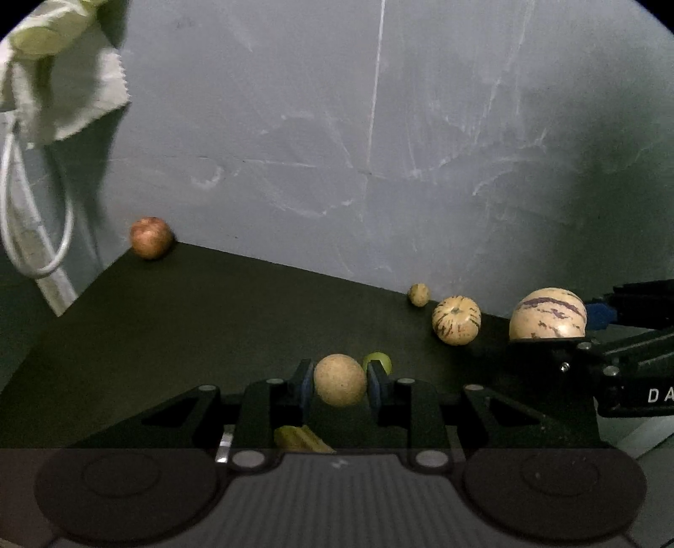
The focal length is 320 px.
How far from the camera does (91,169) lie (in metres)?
0.389

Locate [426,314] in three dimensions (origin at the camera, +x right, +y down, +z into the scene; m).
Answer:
(0.101, 0.028, 0.362)

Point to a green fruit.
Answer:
[385,359]

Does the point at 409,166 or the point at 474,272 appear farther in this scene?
the point at 474,272

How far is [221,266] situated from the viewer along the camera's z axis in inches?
15.78

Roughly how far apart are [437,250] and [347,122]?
17.1 centimetres

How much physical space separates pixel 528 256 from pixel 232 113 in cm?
37.1

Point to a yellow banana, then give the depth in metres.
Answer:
[300,438], 0.212 metres

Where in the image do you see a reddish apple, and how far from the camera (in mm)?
[150, 237], 372 mm

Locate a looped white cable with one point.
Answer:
[69, 218]

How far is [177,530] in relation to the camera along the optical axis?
1.33 inches

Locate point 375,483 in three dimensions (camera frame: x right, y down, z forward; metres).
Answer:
(0.007, 0.037, 0.052)

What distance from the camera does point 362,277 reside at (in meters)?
0.393

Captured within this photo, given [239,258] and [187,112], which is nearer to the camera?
[187,112]

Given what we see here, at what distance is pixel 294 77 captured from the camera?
253 millimetres

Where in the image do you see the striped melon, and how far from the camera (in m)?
[547,315], 0.137 m

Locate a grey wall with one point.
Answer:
(379,147)

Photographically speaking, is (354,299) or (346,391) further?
(354,299)

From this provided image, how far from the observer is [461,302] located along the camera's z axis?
1.006 ft

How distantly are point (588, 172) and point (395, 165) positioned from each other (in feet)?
0.683

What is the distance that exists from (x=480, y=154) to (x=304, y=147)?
0.588ft

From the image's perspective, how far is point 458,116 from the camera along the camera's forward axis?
0.241 metres

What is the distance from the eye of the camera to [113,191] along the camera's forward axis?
41.1 centimetres
